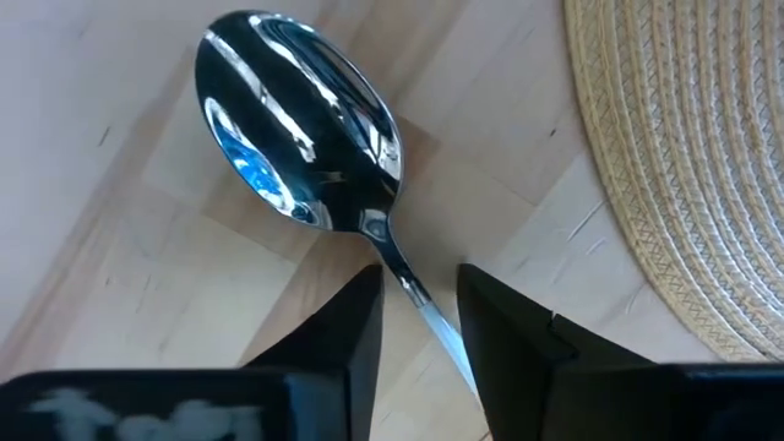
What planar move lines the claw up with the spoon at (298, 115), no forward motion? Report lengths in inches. left: 1.1 in, then up: 1.9 in
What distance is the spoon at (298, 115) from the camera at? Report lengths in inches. roughly 2.9 in
